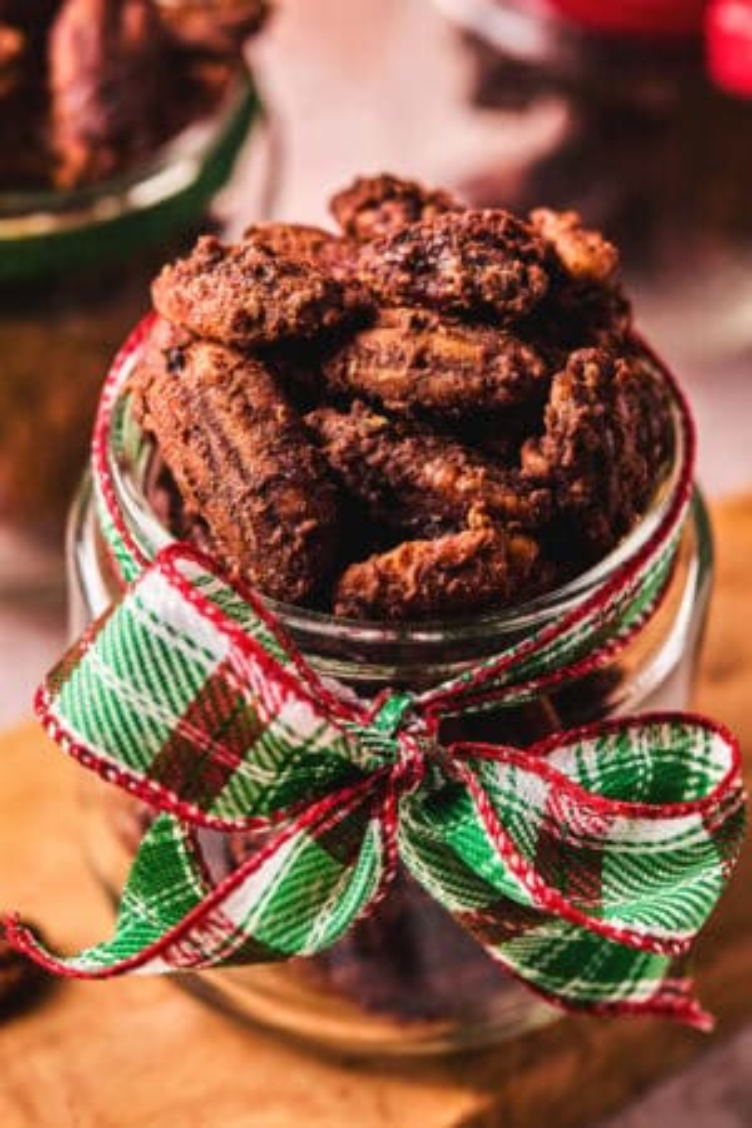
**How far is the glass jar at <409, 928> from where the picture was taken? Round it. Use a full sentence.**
The depth of the glass jar at <409, 928> is 0.41 meters.

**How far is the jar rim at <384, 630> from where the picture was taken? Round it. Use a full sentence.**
The depth of the jar rim at <384, 630> is 0.36 meters.

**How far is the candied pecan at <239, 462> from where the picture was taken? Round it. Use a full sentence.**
The depth of the candied pecan at <239, 462> is 0.37 meters.

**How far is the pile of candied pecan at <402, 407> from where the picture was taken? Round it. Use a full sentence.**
The depth of the pile of candied pecan at <402, 407> is 0.37 meters.

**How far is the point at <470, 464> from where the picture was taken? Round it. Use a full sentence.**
The depth of the point at <470, 464> is 0.37 meters.

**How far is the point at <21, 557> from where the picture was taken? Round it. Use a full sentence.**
The depth of the point at <21, 557> is 0.53 meters.

